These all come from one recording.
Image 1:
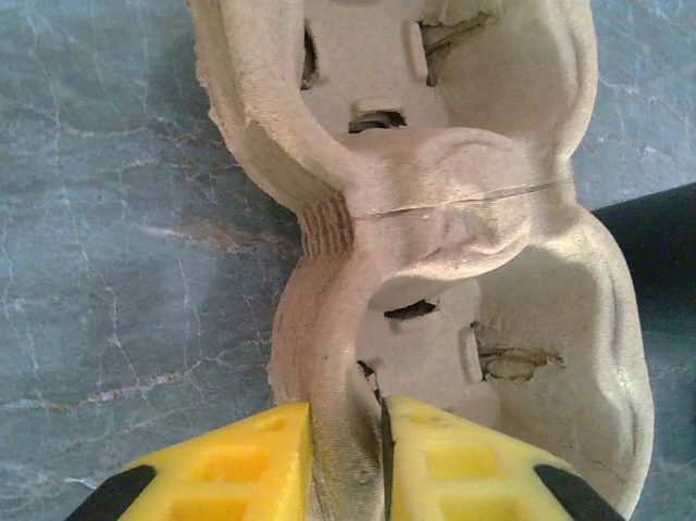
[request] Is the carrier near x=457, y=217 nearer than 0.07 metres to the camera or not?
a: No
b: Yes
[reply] a
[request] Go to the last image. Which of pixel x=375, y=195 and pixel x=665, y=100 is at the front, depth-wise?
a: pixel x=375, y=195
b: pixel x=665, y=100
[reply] a
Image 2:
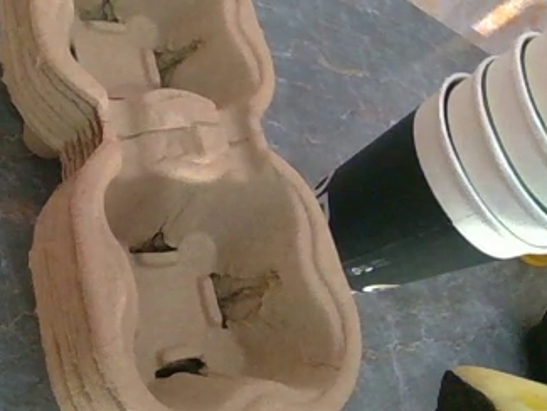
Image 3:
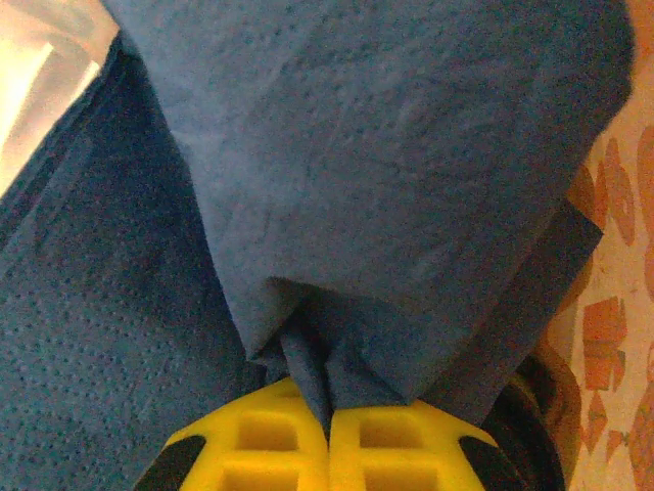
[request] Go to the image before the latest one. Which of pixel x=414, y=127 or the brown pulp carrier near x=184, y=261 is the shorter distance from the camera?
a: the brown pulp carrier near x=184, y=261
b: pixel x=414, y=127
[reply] a
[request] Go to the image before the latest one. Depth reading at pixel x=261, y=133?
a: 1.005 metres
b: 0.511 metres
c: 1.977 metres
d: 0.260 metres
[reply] d
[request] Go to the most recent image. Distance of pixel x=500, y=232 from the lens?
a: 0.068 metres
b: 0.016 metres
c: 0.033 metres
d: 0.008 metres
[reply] a
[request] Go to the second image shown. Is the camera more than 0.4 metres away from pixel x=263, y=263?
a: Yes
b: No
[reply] b
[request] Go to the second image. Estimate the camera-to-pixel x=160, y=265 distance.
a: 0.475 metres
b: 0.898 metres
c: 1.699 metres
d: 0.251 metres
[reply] d
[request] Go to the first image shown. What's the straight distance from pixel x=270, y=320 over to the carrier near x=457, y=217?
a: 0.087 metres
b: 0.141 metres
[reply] a
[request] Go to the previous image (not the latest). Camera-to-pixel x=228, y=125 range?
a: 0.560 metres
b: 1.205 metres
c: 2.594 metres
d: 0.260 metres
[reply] d
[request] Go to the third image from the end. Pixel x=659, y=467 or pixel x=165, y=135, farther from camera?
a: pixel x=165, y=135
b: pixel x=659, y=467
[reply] b
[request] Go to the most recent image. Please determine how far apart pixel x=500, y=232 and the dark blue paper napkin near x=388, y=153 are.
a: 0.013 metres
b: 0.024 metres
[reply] b
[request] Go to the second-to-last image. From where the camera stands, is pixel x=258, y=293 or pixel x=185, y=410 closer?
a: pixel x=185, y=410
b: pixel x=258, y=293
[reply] a
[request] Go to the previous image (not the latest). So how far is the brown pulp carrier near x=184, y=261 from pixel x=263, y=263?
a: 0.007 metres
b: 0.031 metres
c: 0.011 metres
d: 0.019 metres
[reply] b
